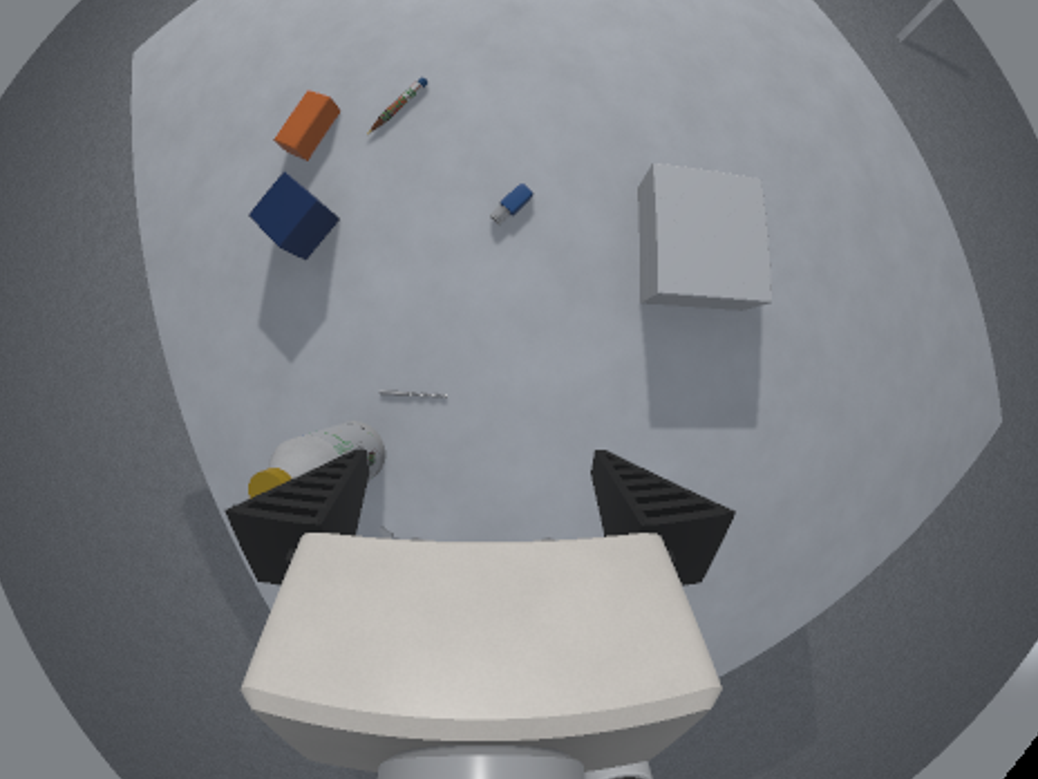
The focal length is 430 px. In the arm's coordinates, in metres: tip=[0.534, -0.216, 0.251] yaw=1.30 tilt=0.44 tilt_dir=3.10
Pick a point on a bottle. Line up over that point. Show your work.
Bottle: at (316, 453)
Where the gripper would land: (504, 409)
Gap right in the picture ≈ -0.121 m
Gap up in the picture ≈ -0.023 m
Picture right, in the arm's axes = (cos(yaw), sin(yaw)) = (cos(1.30), sin(1.30)) = (0.267, 0.964)
Picture up, in the arm's axes = (-sin(yaw), cos(yaw)) = (-0.964, 0.267)
Move = gap right · picture right + gap up · picture up = -0.121 · (0.267, 0.964) + (-0.023) · (-0.964, 0.267) = (-0.010, -0.123) m
Target = tip + move = (0.534, -0.216) + (-0.010, -0.123) = (0.524, -0.339) m
Length of the move = √((-0.010)² + (-0.123)²) = 0.123 m
Lined up before the move (within 0.02 m)? 0.123 ≥ 0.02, so no
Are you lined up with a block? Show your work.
Block: at (307, 124)
Where the gripper would land: (504, 409)
Gap right in the picture ≈ -0.195 m
Gap up in the picture ≈ 0.278 m
Picture right, in the arm's axes = (cos(yaw), sin(yaw)) = (cos(1.30), sin(1.30)) = (0.267, 0.964)
Picture up, in the arm's axes = (-sin(yaw), cos(yaw)) = (-0.964, 0.267)
Move = gap right · picture right + gap up · picture up = -0.195 · (0.267, 0.964) + 0.278 · (-0.964, 0.267) = (-0.320, -0.114) m
Target = tip + move = (0.534, -0.216) + (-0.320, -0.114) = (0.214, -0.330) m
Length of the move = √((-0.320)² + (-0.114)²) = 0.340 m
Lined up (within 0.02 m)? 0.340 ≥ 0.02, so no
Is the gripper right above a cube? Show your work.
Cube: at (294, 218)
Where the gripper would land: (504, 409)
Gap right in the picture ≈ -0.183 m
Gap up in the picture ≈ 0.165 m
Picture right, in the arm's axes = (cos(yaw), sin(yaw)) = (cos(1.30), sin(1.30)) = (0.267, 0.964)
Picture up, in the arm's axes = (-sin(yaw), cos(yaw)) = (-0.964, 0.267)
Move = gap right · picture right + gap up · picture up = -0.183 · (0.267, 0.964) + 0.165 · (-0.964, 0.267) = (-0.208, -0.132) m
Target = tip + move = (0.534, -0.216) + (-0.208, -0.132) = (0.326, -0.348) m
Length of the move = √((-0.208)² + (-0.132)²) = 0.246 m
Lined up (within 0.02 m)? 0.246 ≥ 0.02, so no
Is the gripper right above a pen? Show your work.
Pen: at (399, 104)
Where the gripper would land: (504, 409)
Gap right in the picture ≈ -0.105 m
Gap up in the picture ≈ 0.302 m
Picture right, in the arm's axes = (cos(yaw), sin(yaw)) = (cos(1.30), sin(1.30)) = (0.267, 0.964)
Picture up, in the arm's axes = (-sin(yaw), cos(yaw)) = (-0.964, 0.267)
Move = gap right · picture right + gap up · picture up = -0.105 · (0.267, 0.964) + 0.302 · (-0.964, 0.267) = (-0.319, -0.021) m
Target = tip + move = (0.534, -0.216) + (-0.319, -0.021) = (0.215, -0.237) m
Length of the move = √((-0.319)² + (-0.021)²) = 0.320 m
Lined up (within 0.02 m)? 0.320 ≥ 0.02, so no
